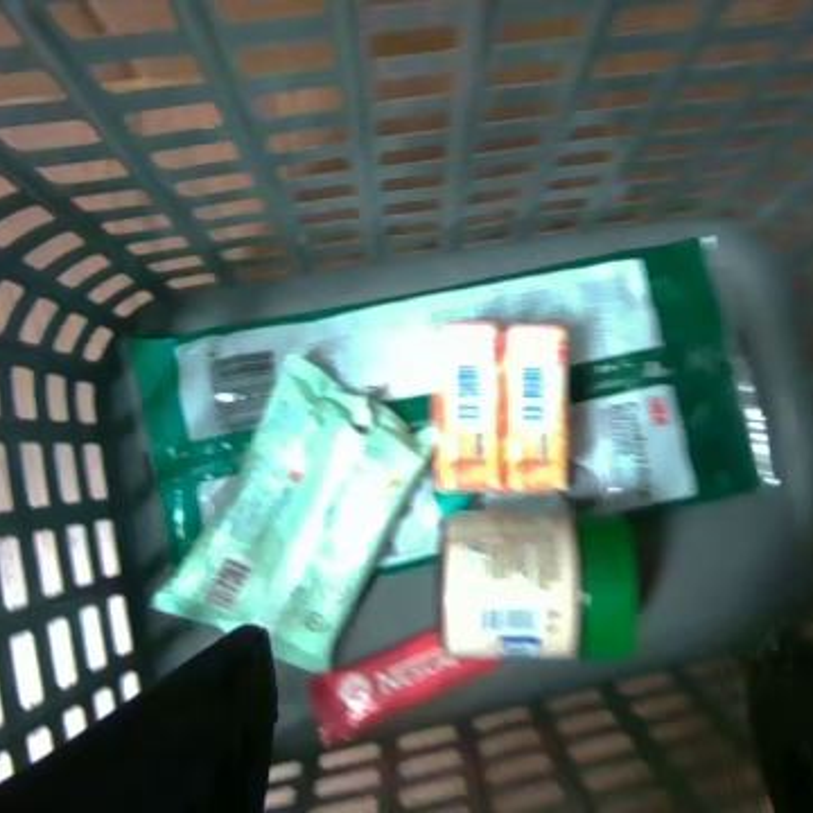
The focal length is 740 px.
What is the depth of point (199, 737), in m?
0.073
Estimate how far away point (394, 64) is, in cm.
21.4
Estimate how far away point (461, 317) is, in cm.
37.6
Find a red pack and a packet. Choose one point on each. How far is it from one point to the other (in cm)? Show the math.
Red pack: pixel (409, 674), depth ≈ 35.6 cm
Packet: pixel (274, 567), depth ≈ 33.8 cm
Offset across the image ≈ 8.2 cm
Depth offset = 35.6 − 33.8 = 1.8 cm
Total distance = √(offset across the image² + depth offset²) = √(8.2² + 1.8²) = 8.4 cm
